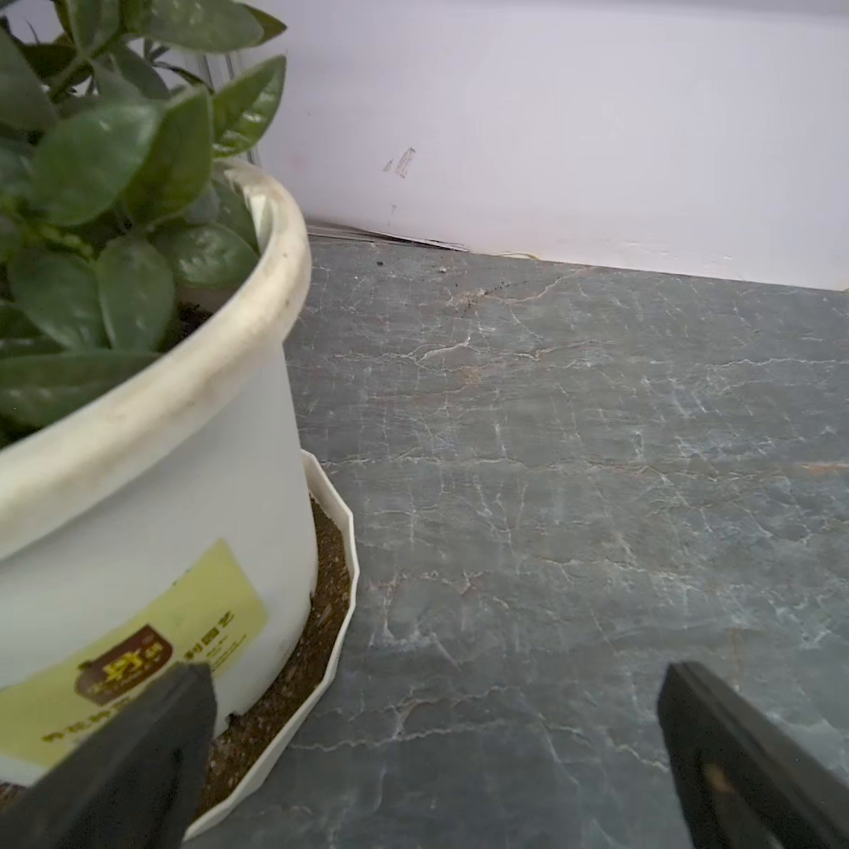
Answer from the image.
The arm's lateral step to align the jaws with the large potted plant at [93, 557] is 6 cm to the left.
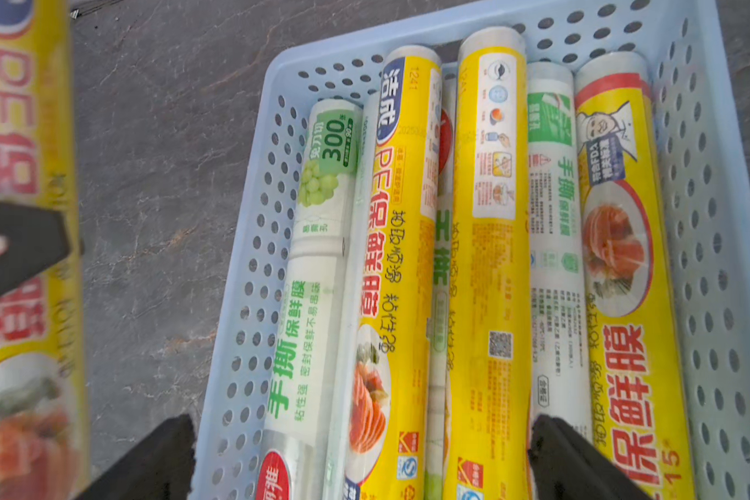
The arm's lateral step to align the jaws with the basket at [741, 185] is 15 cm to the right.
